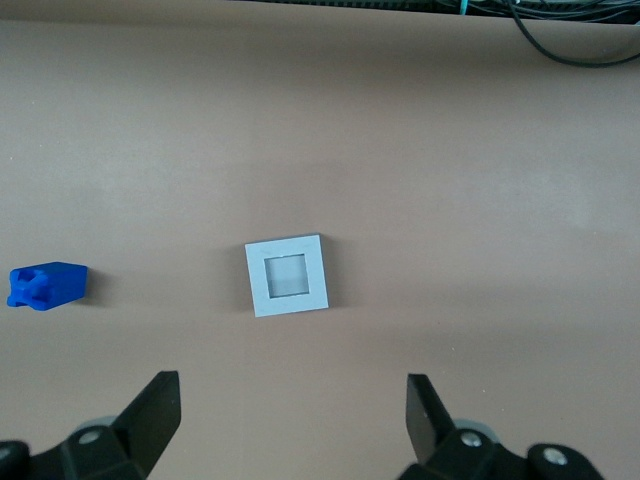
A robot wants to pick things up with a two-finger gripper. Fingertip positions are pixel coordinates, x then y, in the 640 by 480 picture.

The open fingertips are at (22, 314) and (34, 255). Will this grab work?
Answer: Yes

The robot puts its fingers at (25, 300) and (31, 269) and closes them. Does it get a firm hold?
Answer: No

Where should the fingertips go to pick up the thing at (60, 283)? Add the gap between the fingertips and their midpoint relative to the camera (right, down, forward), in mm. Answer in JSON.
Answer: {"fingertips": [[22, 257], [55, 317]], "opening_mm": 84, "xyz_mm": [-356, 59, 475]}

